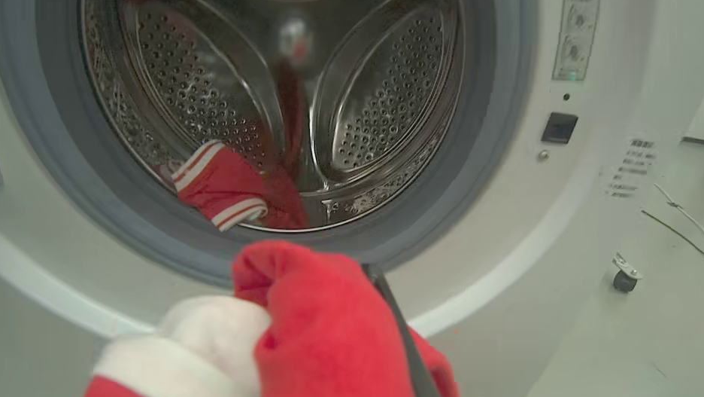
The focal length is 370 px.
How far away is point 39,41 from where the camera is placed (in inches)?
8.18

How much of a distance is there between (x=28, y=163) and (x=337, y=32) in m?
0.39

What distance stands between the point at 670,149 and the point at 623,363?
62.3 centimetres

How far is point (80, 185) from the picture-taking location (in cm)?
24.2

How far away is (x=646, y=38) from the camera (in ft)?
0.73

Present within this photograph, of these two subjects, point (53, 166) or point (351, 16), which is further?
point (351, 16)

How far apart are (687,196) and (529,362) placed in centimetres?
183.9

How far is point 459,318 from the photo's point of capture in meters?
0.31

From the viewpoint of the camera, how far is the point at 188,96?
1.856 ft

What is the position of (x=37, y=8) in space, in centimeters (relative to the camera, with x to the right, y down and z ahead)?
(-17.0, -10.3, 20.2)

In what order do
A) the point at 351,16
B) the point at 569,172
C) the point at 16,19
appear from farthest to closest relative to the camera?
the point at 351,16 → the point at 569,172 → the point at 16,19

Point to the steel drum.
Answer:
[358,76]

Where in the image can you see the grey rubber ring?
(58,166)

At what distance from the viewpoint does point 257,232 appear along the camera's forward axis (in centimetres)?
34.2

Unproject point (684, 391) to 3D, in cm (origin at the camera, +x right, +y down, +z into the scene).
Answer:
(62.7, 36.0, 61.4)

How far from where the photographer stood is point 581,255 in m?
0.29

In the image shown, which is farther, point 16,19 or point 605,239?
point 605,239

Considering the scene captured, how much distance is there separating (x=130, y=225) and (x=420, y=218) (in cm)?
21.2

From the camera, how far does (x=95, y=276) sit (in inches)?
10.74
